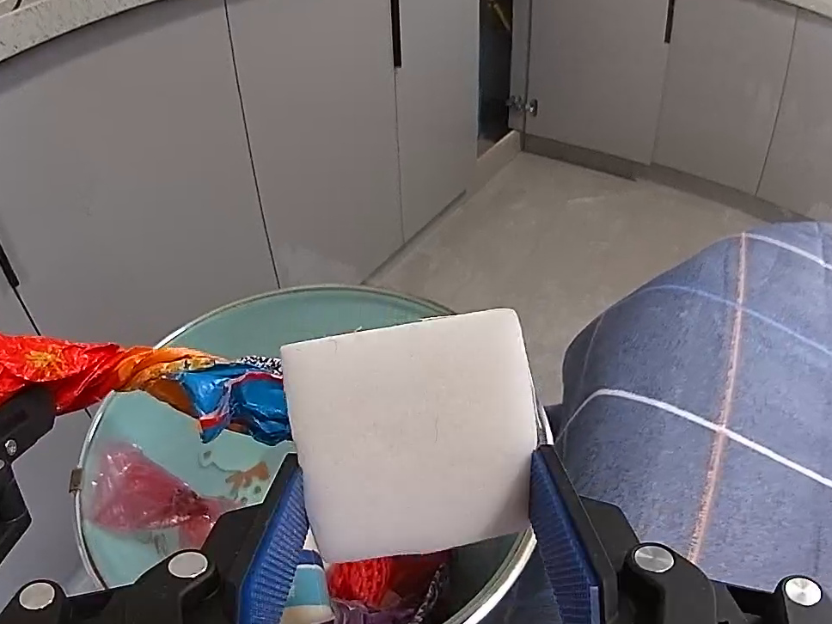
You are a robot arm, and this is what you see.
**Teleop here, how wide is the white tissue at (412, 423) so I can set the jaws? Tell me briefly.**
5.4 centimeters or so.

**Work out how far the white tissue at (412, 423) is from the camera's viewpoint. Tell me briefly.**
Roughly 11.6 centimeters.

